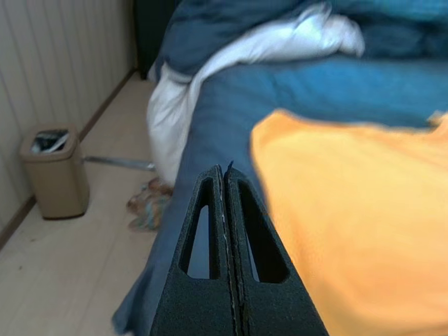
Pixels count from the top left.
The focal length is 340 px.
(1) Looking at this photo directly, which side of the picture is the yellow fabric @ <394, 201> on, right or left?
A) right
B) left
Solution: A) right
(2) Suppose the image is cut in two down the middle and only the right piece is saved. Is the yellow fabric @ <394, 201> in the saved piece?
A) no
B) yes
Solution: B) yes
